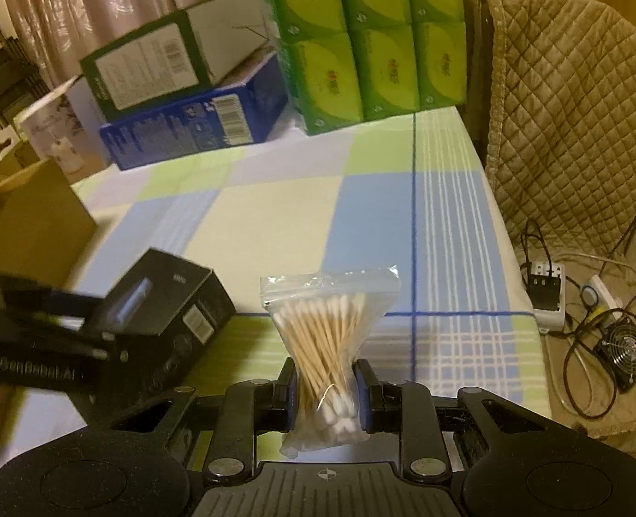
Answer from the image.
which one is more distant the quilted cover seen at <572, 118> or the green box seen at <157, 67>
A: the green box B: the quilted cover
B
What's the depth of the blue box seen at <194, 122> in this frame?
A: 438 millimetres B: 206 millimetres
A
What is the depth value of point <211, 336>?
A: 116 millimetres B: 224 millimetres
B
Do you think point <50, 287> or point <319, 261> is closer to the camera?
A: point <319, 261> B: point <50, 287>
B
